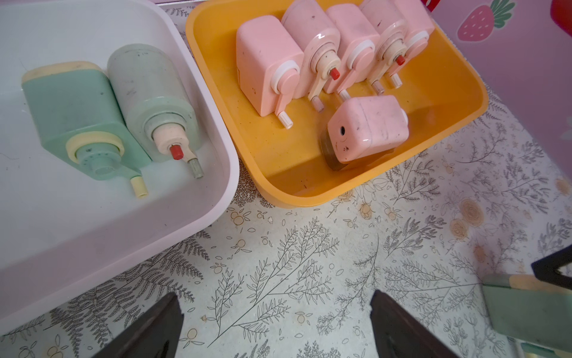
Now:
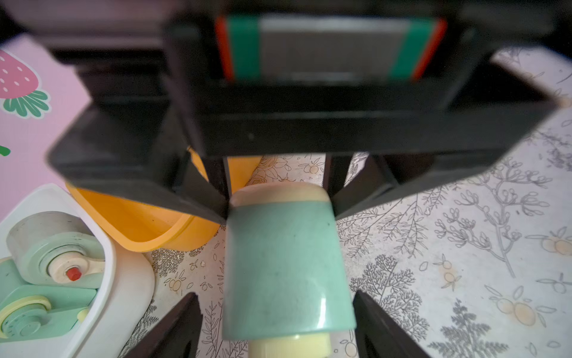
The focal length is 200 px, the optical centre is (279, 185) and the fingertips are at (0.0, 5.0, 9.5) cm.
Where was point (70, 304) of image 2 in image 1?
[130, 162]
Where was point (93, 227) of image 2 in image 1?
[219, 122]
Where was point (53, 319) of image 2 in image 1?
[118, 170]
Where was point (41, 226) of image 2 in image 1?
[163, 73]
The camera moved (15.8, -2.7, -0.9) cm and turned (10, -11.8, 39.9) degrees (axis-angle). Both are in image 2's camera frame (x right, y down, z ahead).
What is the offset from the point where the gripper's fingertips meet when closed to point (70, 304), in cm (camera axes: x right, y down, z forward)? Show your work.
In image 1: (130, 162)
Lens distortion: small
Without the rotation = (130, 162) rotated by (-10, 11.8, -39.9) degrees = (209, 275)
Disparity in x = 209 − 70 = 139 px
Pixels from centre = 209 − 279 = -70 px
Depth = (focal length × move right − pixels from centre × move ahead) ÷ disparity = (200 × 15.8 − (-70) × (-0.9)) ÷ 139 = (3160 − 63) ÷ 139 = 3097 ÷ 139 = 22.3 cm
Right of the camera ≈ -23.4 cm
Down from the camera ≈ 12.5 cm
From the fingertips = (right, down, depth) − fingertips = (-23.4, 12.5, 22.3) − (0.0, 5.0, 9.5) = (-23.4, 7.5, 12.8) cm
Would closing now pinch that exact spot? no
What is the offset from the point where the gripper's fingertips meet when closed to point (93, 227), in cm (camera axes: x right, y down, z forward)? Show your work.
In image 1: (219, 122)
Lens distortion: small
Without the rotation = (219, 122) rotated by (-10, 11.8, -39.9) degrees = (247, 194)
Disparity in x = 247 − 93 = 154 px
Pixels from centre = 247 − 279 = -32 px
Depth = (focal length × move right − pixels from centre × move ahead) ÷ disparity = (200 × 15.8 − (-32) × (-0.9)) ÷ 154 = (3160 − 28.8) ÷ 154 = 3131.2 ÷ 154 = 20.3 cm
Right of the camera ≈ -18.8 cm
Down from the camera ≈ 4.0 cm
From the fingertips = (right, down, depth) − fingertips = (-18.8, 4.0, 20.3) − (0.0, 5.0, 9.5) = (-18.8, -1.0, 10.8) cm
Would closing now pinch that exact spot? no
